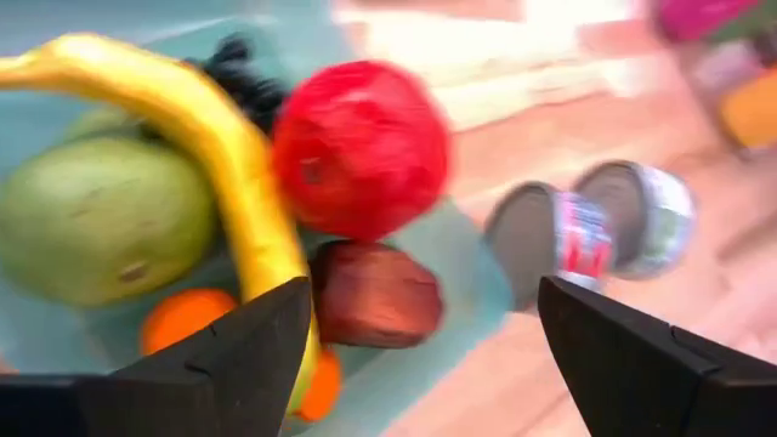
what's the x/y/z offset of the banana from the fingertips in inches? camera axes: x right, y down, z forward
(-3.5, -2.2, 2.5)

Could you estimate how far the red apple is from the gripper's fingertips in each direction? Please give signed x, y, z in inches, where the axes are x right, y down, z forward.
(-0.9, -1.9, 1.7)

